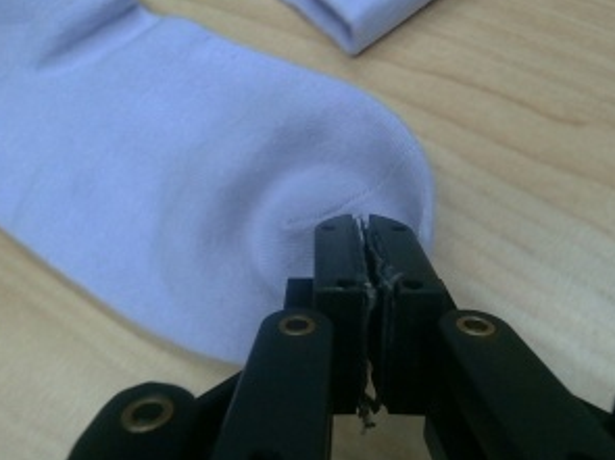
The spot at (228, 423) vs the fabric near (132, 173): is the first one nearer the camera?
Yes.
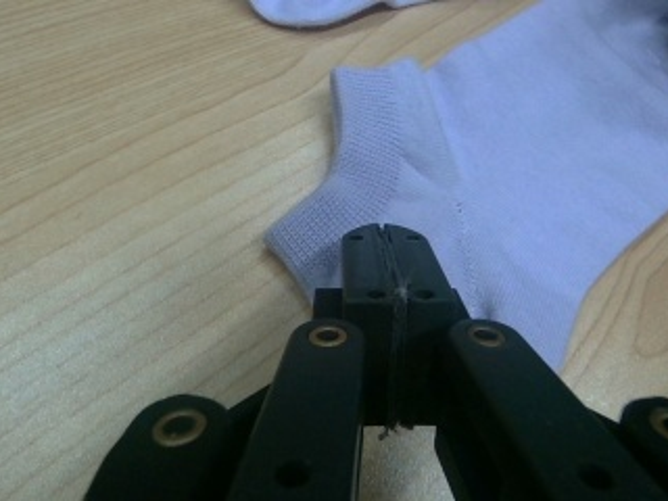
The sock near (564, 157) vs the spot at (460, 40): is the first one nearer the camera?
Yes.
